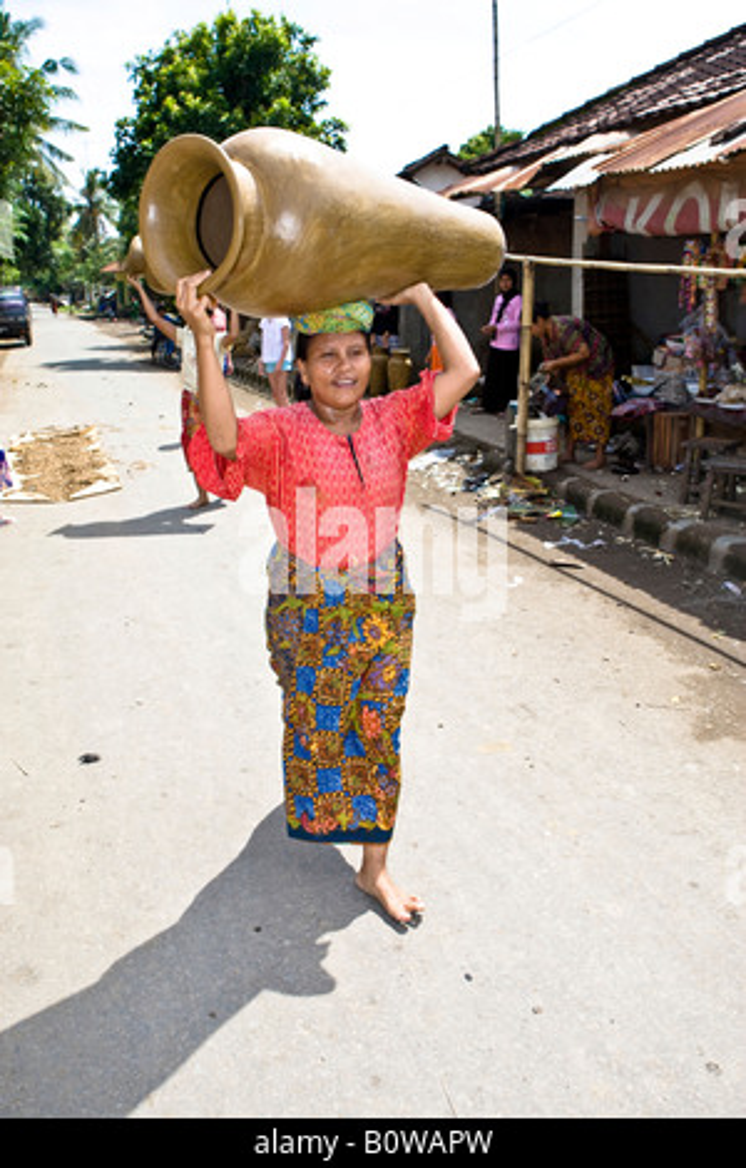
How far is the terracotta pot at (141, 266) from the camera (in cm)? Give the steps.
Edges: (135, 235), (168, 295)
Actual span ~ 19.6 cm
Span in pixels = sqrt((168 - 135)**2 + (295 - 235)**2) = 68 px
Focal length ~ 950 px
Depth = focal length * actual span / span in pixels = 950 * 19.6 / 68 = 273.8 cm
